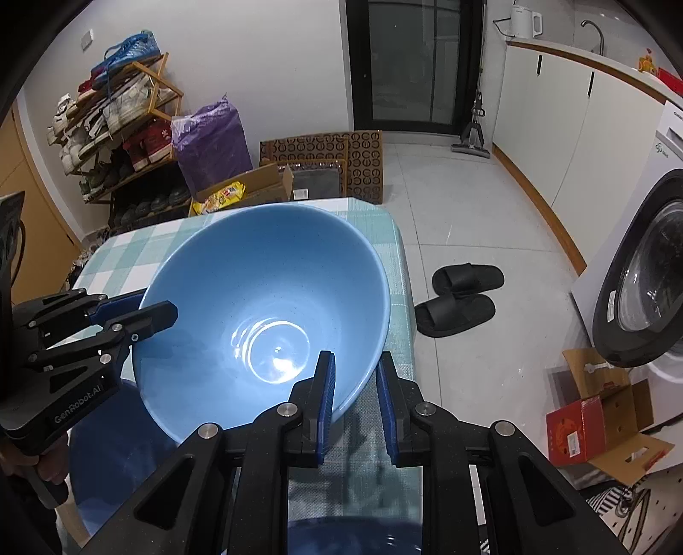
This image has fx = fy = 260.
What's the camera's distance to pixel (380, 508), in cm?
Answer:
15.5 cm
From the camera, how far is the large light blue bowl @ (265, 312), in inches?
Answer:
8.5 in
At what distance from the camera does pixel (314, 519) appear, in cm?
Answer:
15.0 cm
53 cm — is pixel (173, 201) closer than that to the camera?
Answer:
nope
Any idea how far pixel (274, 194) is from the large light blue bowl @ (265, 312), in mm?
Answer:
601 mm
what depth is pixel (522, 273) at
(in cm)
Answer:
83.8 cm
